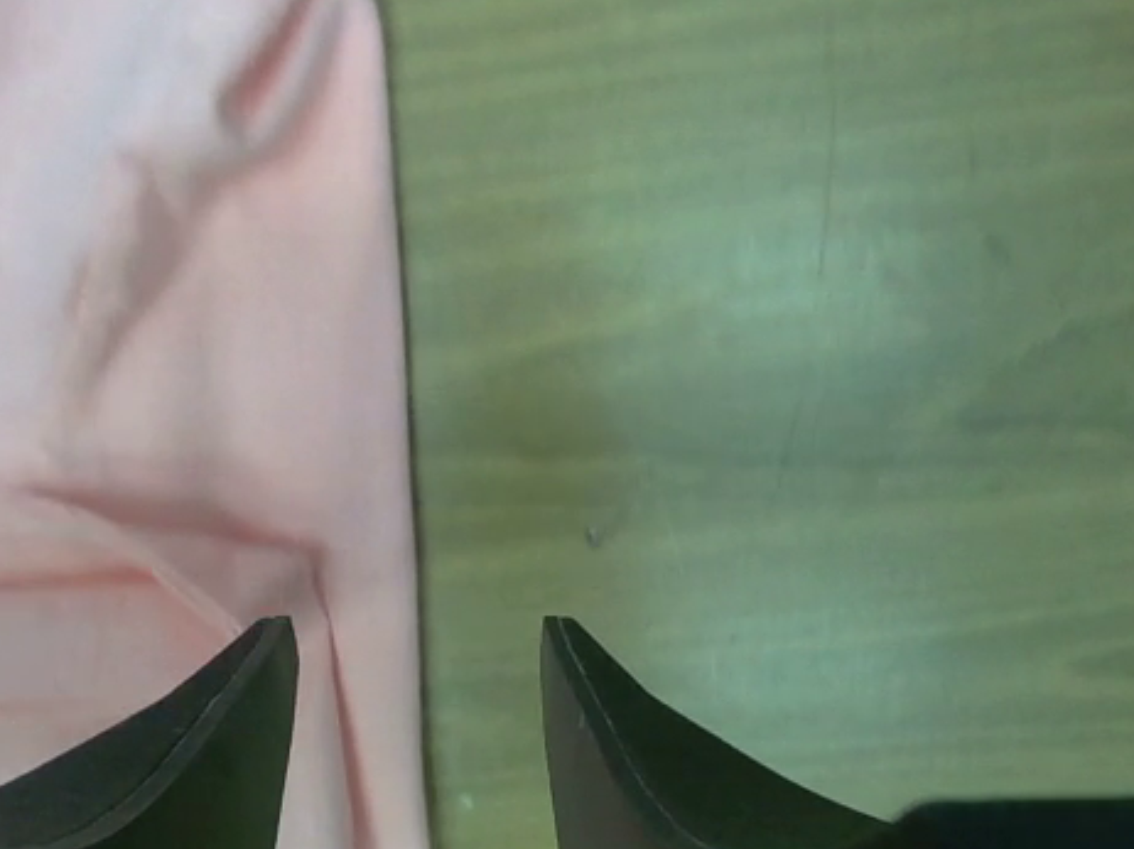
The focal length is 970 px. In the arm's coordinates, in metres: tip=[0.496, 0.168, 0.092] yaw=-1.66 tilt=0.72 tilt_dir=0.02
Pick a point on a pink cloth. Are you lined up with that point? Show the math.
Pink cloth: at (35, 334)
Spot straight below the gripper: (458, 549)
Offset right in the image ≈ -0.095 m
Offset up in the image ≈ 0.049 m
Image right, in the arm's axes = (cos(yaw), sin(yaw)) = (cos(-1.66), sin(-1.66)) = (-0.089, -0.996)
Image up, in the arm's axes = (-sin(yaw), cos(yaw)) = (0.996, -0.089)
Move = offset right × image right + offset up × image up = -0.095 × (-0.089, -0.996) + 0.049 × (0.996, -0.089) = (0.057, 0.090) m
Goal = tip + move = (0.496, 0.168) + (0.057, 0.090) = (0.553, 0.258) m
Distance to move = √(0.057² + 0.090²) = 0.107 m
Lined up (within 0.02 m)? 0.107 ≥ 0.02, so no
